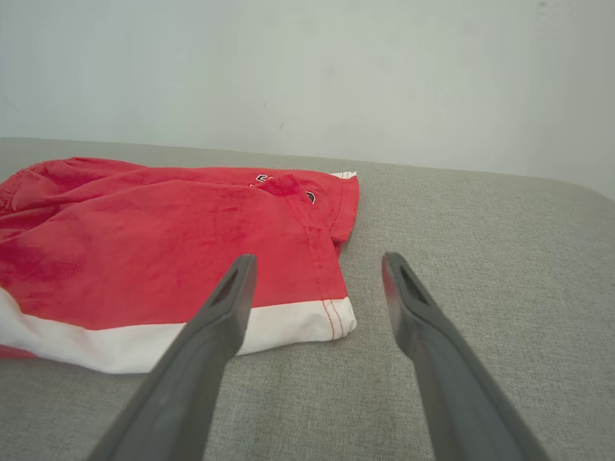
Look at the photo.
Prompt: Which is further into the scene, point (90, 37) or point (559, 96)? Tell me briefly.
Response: Point (90, 37), by depth.

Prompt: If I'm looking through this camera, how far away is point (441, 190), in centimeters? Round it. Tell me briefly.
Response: About 34 cm.

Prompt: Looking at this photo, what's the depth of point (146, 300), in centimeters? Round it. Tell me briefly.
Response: Maybe 18 cm.

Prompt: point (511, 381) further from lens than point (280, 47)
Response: No

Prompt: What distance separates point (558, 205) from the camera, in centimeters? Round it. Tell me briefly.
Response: Maybe 33 cm.

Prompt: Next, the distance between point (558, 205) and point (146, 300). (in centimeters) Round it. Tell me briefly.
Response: It's about 40 cm.

